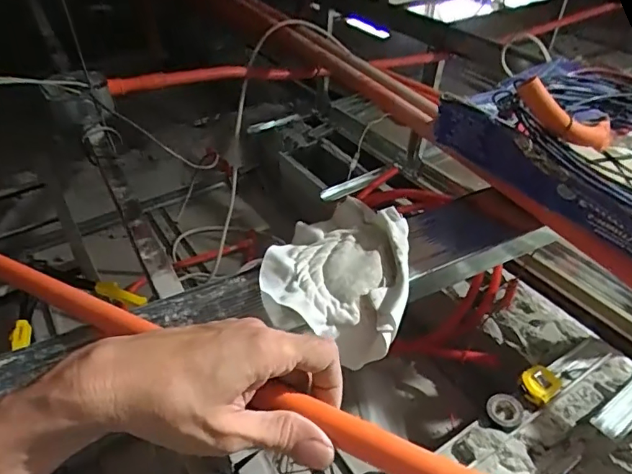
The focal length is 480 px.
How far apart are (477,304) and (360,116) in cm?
104.4

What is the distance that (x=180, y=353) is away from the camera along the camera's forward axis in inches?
9.85

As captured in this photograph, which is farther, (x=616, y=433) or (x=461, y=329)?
(x=461, y=329)

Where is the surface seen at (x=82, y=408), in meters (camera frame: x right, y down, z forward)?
(-0.113, 0.083, 0.231)

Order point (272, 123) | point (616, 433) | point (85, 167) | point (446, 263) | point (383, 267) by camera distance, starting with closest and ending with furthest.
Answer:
point (383, 267)
point (446, 263)
point (616, 433)
point (85, 167)
point (272, 123)

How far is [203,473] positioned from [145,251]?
26.94 inches

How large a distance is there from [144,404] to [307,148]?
1614 mm

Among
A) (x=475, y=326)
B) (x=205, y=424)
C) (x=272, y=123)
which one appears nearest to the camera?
(x=205, y=424)

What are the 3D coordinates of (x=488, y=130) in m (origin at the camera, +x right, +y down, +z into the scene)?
(0.174, -0.107, 0.481)

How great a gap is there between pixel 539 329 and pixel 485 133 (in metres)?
0.71

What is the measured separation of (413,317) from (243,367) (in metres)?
0.92

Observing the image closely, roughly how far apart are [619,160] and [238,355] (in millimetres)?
519

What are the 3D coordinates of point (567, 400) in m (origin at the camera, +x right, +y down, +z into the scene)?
(0.480, 0.312, 0.910)

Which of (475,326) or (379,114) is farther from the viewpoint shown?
(379,114)

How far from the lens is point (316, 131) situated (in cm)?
188.6

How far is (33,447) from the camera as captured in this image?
0.23 meters

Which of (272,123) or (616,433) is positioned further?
(272,123)

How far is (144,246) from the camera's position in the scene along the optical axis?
506 mm

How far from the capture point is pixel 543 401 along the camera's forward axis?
34.26 inches

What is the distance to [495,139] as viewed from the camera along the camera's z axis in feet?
1.59

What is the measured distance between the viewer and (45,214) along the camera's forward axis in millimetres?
1326

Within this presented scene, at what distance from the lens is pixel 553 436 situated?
0.88m

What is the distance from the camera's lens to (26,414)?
23.3 centimetres
